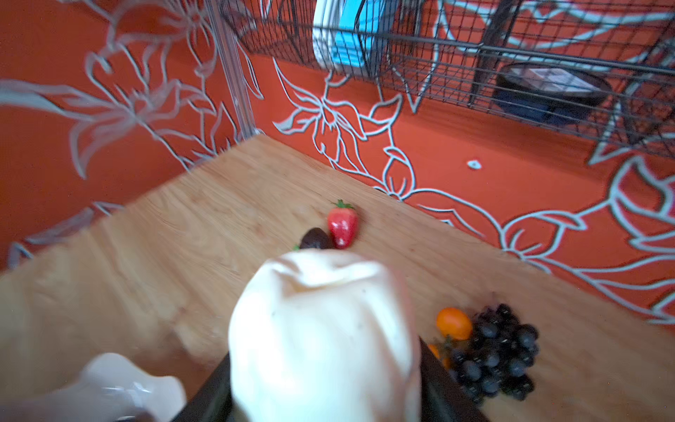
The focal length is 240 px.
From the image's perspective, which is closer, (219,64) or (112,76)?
(112,76)

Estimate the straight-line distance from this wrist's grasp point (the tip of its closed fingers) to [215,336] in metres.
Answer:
0.33

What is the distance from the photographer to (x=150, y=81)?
53.1cm

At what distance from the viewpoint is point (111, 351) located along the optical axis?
334 millimetres

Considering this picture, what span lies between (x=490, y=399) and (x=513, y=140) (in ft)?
1.24

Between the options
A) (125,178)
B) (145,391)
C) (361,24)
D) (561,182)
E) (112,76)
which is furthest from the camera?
(125,178)

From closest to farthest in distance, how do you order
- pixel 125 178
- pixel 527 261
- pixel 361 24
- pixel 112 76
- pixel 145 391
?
pixel 361 24 → pixel 145 391 → pixel 527 261 → pixel 112 76 → pixel 125 178

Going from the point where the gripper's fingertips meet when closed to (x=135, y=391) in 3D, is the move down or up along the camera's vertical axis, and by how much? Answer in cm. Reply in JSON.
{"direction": "down", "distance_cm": 14.9}

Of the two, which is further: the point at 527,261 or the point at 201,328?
the point at 527,261

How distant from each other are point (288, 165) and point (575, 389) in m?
0.61

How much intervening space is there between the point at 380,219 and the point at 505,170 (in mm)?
221

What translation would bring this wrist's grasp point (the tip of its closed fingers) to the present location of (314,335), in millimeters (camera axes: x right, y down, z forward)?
(-3, -20, -35)

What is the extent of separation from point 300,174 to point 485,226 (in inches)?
16.15

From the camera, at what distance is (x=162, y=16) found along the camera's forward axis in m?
0.50

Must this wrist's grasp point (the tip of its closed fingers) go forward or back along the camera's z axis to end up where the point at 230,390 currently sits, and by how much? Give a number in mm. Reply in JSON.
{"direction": "back", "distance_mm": 19}

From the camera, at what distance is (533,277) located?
0.39m

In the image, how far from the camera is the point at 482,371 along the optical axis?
10.39 inches

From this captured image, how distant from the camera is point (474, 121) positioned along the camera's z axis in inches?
14.06

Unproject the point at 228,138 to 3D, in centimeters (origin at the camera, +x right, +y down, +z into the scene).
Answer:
(-31.5, -19.1, 74.0)

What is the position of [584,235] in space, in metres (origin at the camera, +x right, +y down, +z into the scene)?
(0.368, 0.042, 0.340)

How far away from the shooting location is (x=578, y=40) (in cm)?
24.3

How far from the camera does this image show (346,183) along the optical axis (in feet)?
1.87

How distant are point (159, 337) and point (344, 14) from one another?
46.7cm

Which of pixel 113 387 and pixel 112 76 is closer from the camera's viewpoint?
pixel 113 387

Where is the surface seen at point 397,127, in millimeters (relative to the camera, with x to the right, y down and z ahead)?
(126, -134, 442)

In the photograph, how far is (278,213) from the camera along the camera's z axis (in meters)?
0.51

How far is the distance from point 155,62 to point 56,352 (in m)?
0.53
